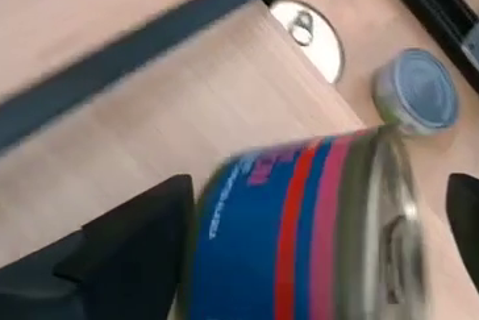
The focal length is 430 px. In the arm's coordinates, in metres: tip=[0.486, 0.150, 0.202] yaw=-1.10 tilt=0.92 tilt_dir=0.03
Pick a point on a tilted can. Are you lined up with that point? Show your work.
Tilted can: at (304, 245)
Where the gripper would land, going straight down: (315, 198)
Offset right in the image ≈ -0.014 m
Offset up in the image ≈ -0.016 m
Image right, in the arm's axes = (cos(yaw), sin(yaw)) = (cos(-1.10), sin(-1.10)) = (0.454, -0.891)
Image up, in the arm's axes = (-sin(yaw), cos(yaw)) = (0.891, 0.454)
Move = offset right × image right + offset up × image up = -0.014 × (0.454, -0.891) + (-0.016) × (0.891, 0.454) = (-0.021, 0.005) m
New position = tip + move = (0.486, 0.150) + (-0.021, 0.005) = (0.465, 0.155) m
Distance to move = √((-0.021)² + 0.005²) = 0.022 m
Lined up (within 0.02 m)? 0.022 ≥ 0.02, so no
